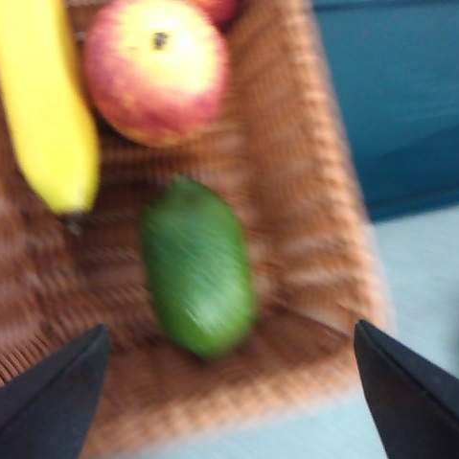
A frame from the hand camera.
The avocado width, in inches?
2.0 inches
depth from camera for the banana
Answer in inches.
8.1 inches
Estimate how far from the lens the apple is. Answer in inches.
7.8 inches
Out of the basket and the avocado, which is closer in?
the avocado
